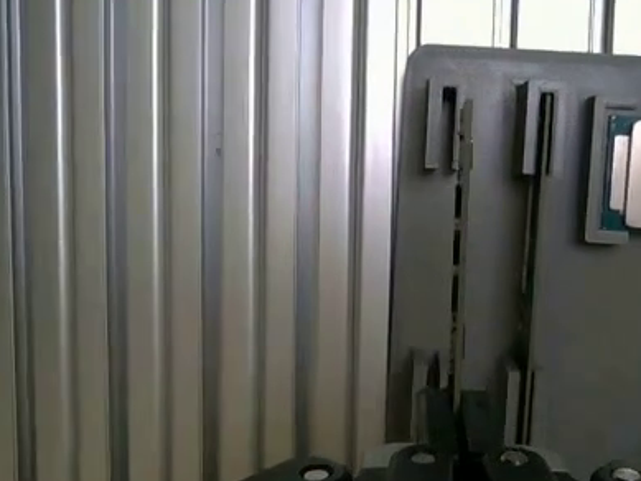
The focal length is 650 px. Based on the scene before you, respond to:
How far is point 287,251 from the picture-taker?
0.904 feet

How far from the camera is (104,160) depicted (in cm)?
28.2

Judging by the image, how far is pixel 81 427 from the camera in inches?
11.55

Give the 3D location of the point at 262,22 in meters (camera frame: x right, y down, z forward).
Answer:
(-0.023, -0.090, 0.269)

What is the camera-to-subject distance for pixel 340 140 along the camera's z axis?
0.269m

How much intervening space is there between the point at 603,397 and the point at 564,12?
160 mm

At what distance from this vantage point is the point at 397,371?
27.2cm

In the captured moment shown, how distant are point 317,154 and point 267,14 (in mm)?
61

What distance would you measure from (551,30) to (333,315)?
148 millimetres

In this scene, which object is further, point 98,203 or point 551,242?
point 98,203

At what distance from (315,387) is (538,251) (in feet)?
0.365

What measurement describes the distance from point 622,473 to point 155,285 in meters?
0.219

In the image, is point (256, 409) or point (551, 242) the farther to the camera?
point (256, 409)

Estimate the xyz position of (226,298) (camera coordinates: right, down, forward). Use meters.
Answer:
(-0.039, 0.024, 0.280)

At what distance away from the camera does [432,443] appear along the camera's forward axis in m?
0.118

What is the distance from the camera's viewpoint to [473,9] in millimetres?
257

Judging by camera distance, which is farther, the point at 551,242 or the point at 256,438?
the point at 256,438

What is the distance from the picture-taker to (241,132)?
27.3 centimetres

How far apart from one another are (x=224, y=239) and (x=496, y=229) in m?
0.113

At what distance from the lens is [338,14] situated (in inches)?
10.38

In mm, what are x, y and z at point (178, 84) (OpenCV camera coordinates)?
(-58, -64, 274)
